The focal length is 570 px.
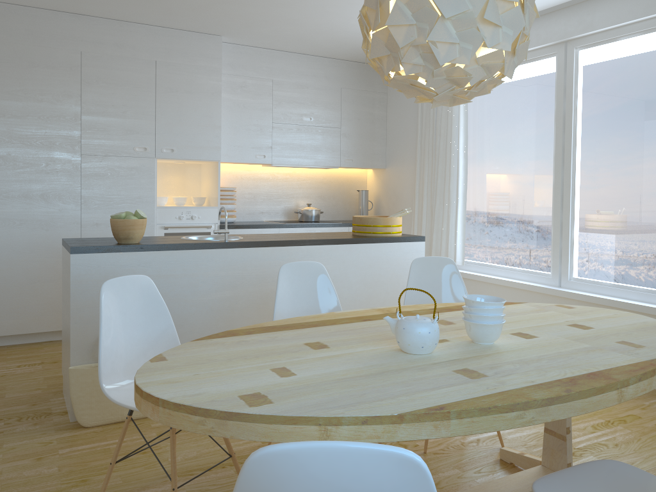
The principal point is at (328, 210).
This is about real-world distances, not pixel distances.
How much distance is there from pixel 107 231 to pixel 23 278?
730mm

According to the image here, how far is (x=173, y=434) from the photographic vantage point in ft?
6.76

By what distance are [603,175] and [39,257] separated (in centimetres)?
442

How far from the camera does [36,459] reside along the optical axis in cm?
264

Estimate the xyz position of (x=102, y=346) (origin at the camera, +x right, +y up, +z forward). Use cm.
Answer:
(-86, -52, 216)

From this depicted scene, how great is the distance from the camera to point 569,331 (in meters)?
2.22

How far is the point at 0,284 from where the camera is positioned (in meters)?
4.45

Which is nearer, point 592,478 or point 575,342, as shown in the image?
point 592,478

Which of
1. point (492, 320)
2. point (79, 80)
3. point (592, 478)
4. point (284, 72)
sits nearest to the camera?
point (592, 478)

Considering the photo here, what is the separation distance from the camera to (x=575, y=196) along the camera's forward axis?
4.36 m

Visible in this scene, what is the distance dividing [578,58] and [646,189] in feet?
3.75

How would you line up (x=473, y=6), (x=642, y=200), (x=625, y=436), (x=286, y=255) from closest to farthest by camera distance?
1. (x=473, y=6)
2. (x=625, y=436)
3. (x=286, y=255)
4. (x=642, y=200)

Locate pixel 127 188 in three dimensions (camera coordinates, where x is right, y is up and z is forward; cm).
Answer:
(-173, 19, 489)

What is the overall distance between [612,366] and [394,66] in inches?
47.6

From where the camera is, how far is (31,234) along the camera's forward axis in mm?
4543

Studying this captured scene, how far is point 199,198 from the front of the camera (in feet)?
17.9

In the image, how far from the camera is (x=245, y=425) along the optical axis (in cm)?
135

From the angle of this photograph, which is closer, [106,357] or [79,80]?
[106,357]

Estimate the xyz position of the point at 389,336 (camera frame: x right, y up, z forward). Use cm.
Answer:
(23, -47, 211)

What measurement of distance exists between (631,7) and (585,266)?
1.86 m

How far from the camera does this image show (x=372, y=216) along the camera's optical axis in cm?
449

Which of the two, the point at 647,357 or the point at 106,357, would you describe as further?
the point at 106,357

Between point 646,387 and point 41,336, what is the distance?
14.7 feet
